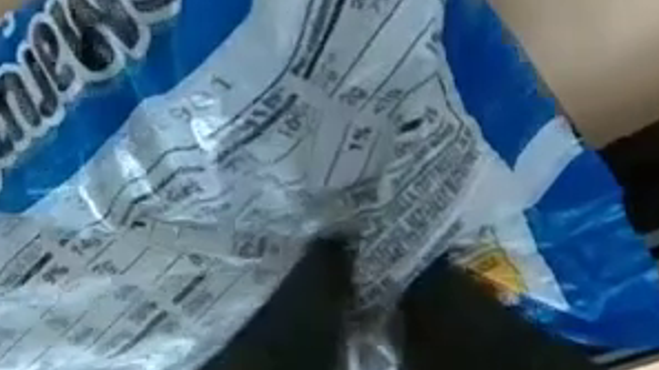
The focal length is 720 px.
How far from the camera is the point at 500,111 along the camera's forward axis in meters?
0.099

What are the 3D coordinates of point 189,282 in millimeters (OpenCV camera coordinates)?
(-21, 15, 110)

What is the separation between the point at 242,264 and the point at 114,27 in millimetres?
40

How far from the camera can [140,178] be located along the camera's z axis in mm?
98

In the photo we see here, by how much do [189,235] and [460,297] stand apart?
0.041 meters

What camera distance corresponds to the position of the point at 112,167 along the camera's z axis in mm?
98

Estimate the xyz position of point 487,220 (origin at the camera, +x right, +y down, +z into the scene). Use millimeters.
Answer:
(22, 5, 105)

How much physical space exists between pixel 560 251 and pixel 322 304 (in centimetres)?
4.6

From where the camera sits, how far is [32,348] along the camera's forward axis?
115 mm

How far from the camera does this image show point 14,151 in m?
0.100

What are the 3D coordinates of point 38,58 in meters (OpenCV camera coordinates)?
(-0.039, -0.017, 0.095)

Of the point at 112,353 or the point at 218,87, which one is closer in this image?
the point at 218,87

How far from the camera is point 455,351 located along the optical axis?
7.7 centimetres

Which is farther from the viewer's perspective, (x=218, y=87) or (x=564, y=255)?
(x=564, y=255)

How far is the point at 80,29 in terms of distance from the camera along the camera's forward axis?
90 millimetres

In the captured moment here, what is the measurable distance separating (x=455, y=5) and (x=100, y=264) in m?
0.063

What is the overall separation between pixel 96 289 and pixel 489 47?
0.068 m

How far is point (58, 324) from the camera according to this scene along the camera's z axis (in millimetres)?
112

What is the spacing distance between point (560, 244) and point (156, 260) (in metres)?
0.060

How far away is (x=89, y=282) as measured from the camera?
0.108 meters
